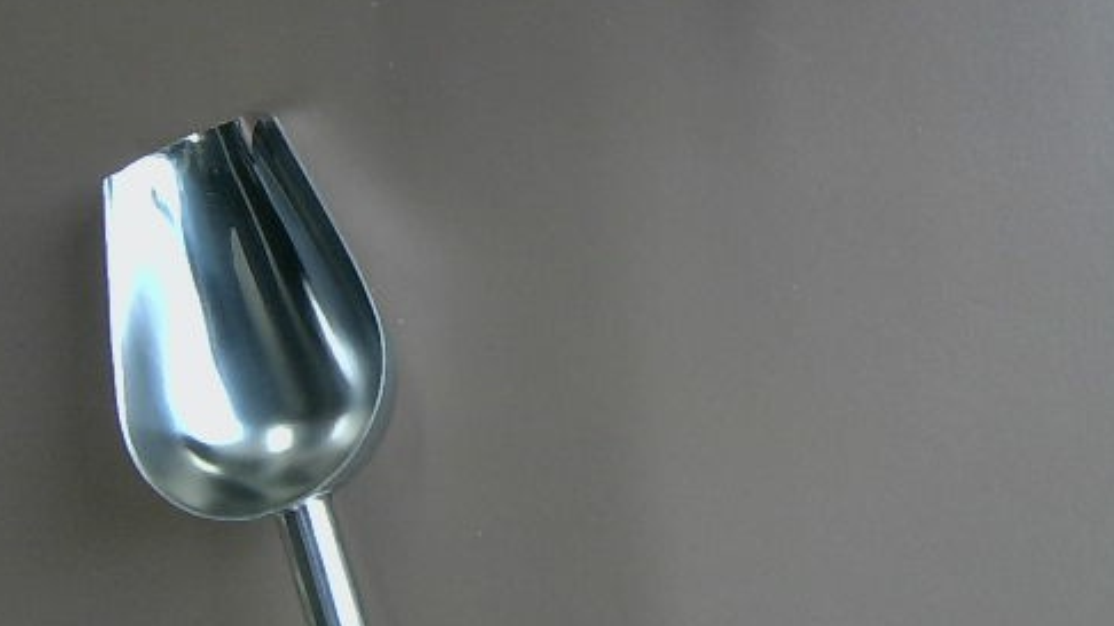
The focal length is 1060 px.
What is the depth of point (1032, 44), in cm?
37.8
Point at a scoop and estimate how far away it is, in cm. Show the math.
Location: (250, 356)
Edges: (139, 469), (372, 446)
Size in pixels = √((372 − 139)² + (469 − 446)²) = 234 px
Physical size ≈ 7.8 cm
Distance = focal length × physical size / size in pixels = 1060 × 7.8 / 234 = 35.3 cm
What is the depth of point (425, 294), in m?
0.392
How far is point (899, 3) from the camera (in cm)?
38.0
